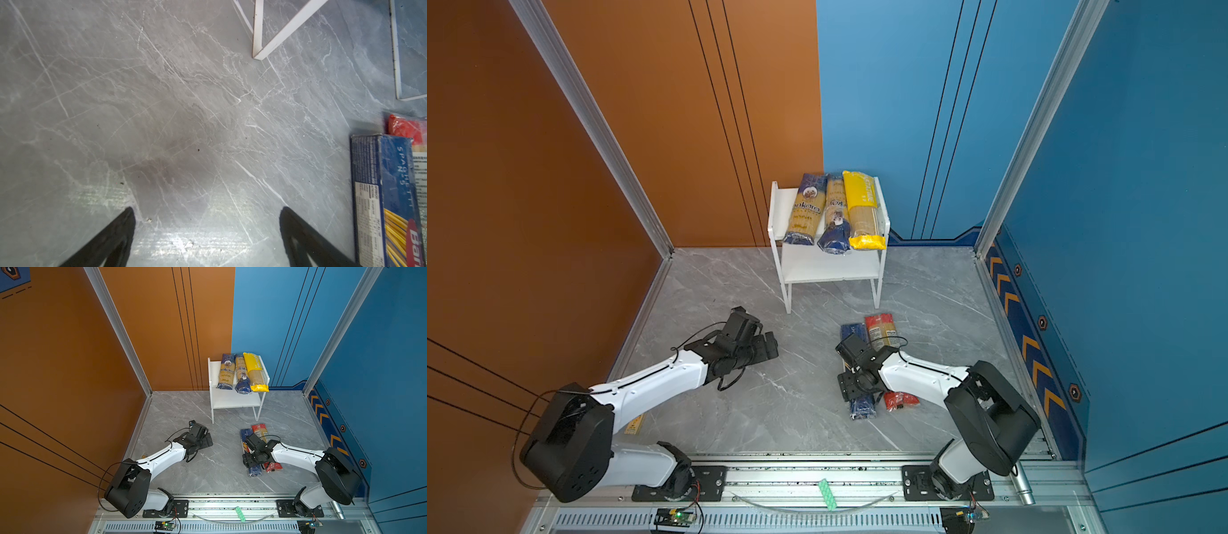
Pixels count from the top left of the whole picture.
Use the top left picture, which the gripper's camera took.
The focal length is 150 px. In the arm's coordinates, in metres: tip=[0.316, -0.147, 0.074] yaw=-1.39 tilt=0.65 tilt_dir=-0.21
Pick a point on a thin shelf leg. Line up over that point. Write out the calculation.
Thin shelf leg: at (257, 28)
Where the gripper would land: (189, 192)
Error right in the picture ≈ 0.085 m
Error up in the picture ≈ 0.186 m
Picture right, in the arm's axes = (cos(yaw), sin(yaw)) = (cos(-1.39), sin(-1.39)) = (0.180, -0.984)
Picture up, in the arm's axes = (-sin(yaw), cos(yaw)) = (0.984, 0.180)
Move = error right × picture right + error up × picture up = 0.085 × (0.180, -0.984) + 0.186 × (0.984, 0.180) = (0.198, -0.050) m
Goal = tip + move = (0.316, -0.147) + (0.198, -0.050) = (0.514, -0.197) m
Distance to move = √(0.198² + (-0.050)²) = 0.204 m
Lined up to begin with (within 0.02 m)? 0.204 ≥ 0.02, so no
